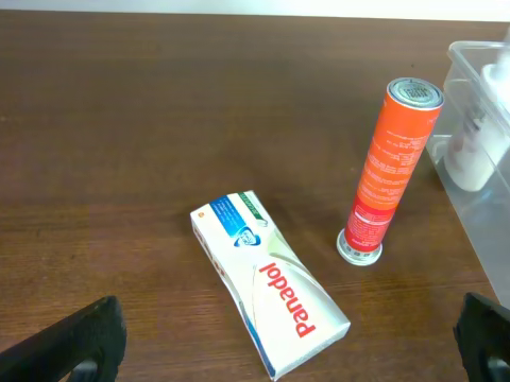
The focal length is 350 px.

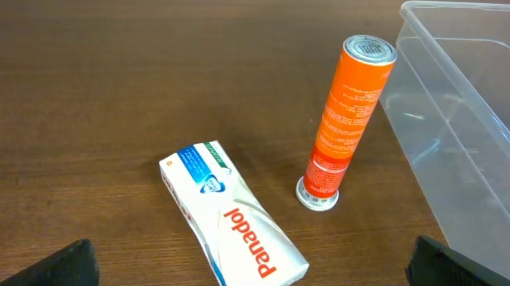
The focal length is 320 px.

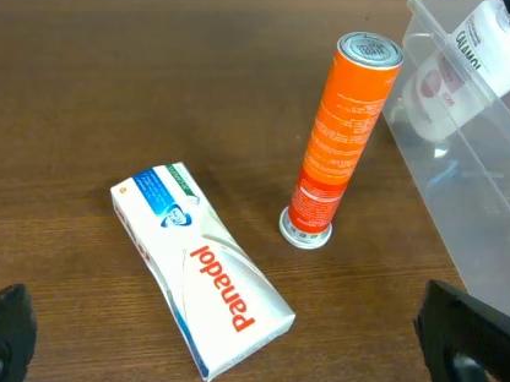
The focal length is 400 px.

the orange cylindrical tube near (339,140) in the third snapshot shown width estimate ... 3 centimetres
